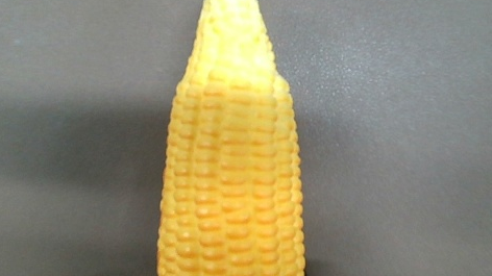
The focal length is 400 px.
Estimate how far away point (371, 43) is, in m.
0.15
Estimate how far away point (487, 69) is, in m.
0.15
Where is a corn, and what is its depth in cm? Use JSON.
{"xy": [231, 239], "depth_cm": 12.0}
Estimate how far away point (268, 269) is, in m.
0.12
